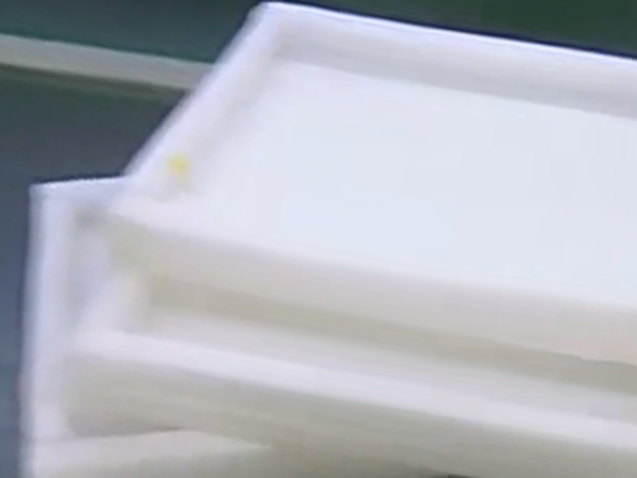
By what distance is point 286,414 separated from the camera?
64.7 cm

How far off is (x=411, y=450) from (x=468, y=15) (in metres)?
1.08

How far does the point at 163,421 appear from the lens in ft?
2.09

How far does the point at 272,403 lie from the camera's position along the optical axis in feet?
2.11

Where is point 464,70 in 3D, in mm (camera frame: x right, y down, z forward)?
(108, -123, 835)

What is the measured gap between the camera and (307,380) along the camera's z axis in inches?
25.77

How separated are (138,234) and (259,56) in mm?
196

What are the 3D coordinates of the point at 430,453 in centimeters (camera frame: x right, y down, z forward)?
(6.5, 12.4, 64.8)

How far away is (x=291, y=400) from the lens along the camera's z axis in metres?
0.65

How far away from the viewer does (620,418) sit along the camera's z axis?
62.1 centimetres

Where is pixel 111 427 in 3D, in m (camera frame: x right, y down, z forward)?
(-0.112, 0.103, 0.633)

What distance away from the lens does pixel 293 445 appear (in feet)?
2.13

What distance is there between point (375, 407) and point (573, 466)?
4.61 inches

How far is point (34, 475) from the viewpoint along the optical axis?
0.62 m

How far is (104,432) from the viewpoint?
0.63 meters
